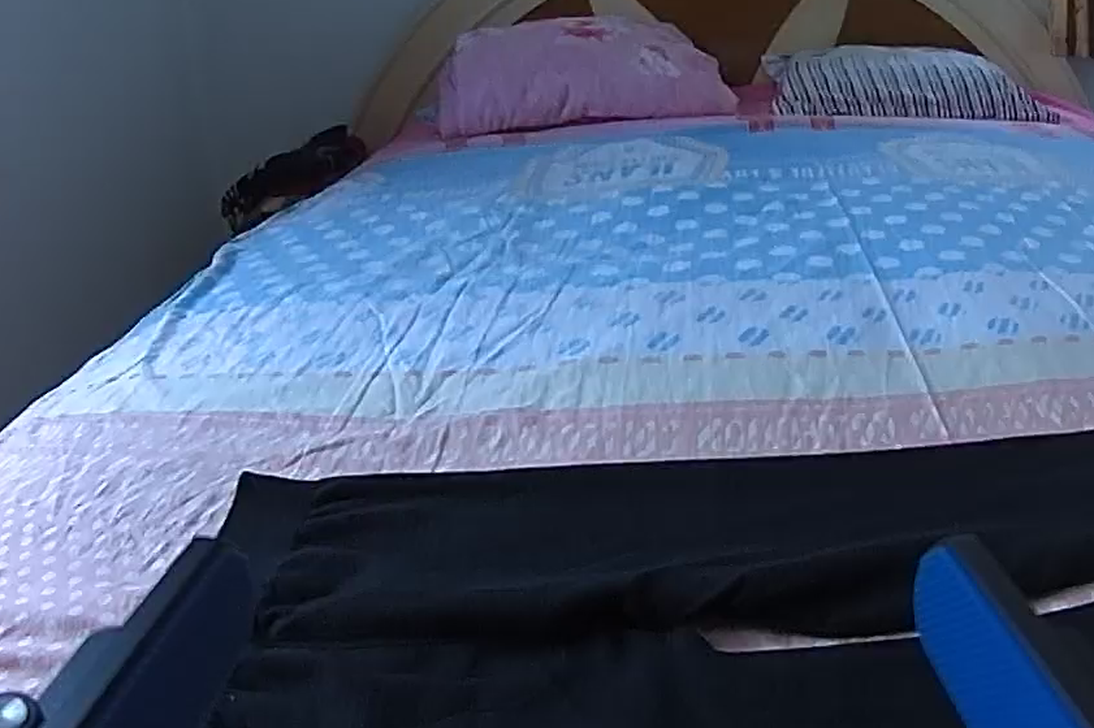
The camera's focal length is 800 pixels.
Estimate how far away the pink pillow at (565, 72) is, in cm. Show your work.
True size ≈ 58.0 cm
Endpoints: (440, 83), (715, 60)
Size in the image = √((715 − 440)² + (83 − 60)²) = 276 px
Depth = focal length × true size ÷ size in the image = 800 × 58.0 ÷ 276 = 168.1 cm
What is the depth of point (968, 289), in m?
0.706
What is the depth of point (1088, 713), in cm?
6.5
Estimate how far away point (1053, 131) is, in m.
1.366
